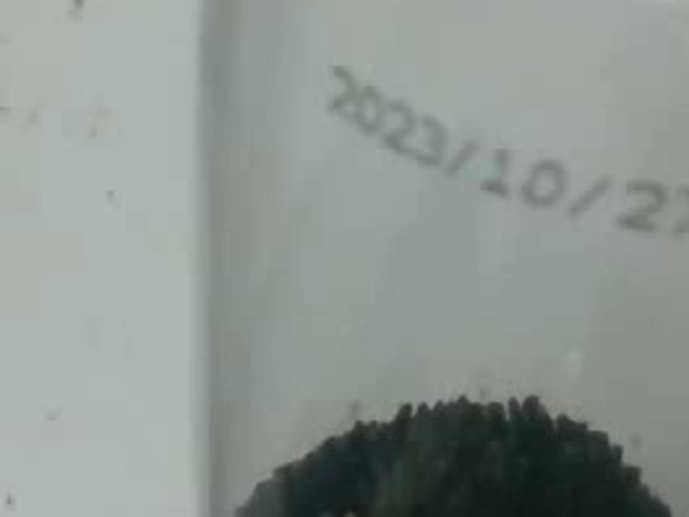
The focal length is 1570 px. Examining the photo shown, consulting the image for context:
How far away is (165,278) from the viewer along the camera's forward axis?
1.414ft

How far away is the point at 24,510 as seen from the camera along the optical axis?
45.4 centimetres

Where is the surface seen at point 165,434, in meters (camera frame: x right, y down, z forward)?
(-0.048, 0.048, 0.422)

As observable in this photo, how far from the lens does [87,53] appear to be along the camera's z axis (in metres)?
0.467

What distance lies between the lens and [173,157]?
1.430 feet

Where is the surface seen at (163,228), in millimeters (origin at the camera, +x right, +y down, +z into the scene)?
(-50, -8, 434)

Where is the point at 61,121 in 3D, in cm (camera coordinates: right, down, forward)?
(-8.5, -4.1, 47.0)

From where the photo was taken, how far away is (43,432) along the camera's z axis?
45.4 cm

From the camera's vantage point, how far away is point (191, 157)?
0.431 m

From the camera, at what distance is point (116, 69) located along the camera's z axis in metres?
0.457

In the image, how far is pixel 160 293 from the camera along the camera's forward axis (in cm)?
43.2

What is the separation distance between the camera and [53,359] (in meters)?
0.455
